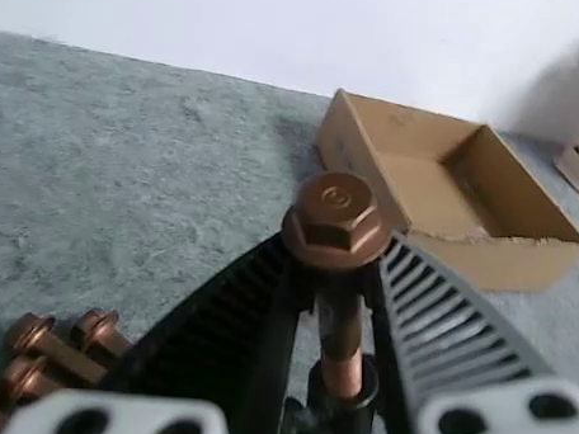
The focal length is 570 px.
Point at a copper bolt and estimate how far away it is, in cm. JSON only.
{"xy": [31, 334], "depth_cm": 22.5}
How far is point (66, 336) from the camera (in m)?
0.242
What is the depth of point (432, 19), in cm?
56.1
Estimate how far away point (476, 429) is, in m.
0.074
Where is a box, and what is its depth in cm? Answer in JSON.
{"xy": [448, 182], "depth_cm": 51.2}
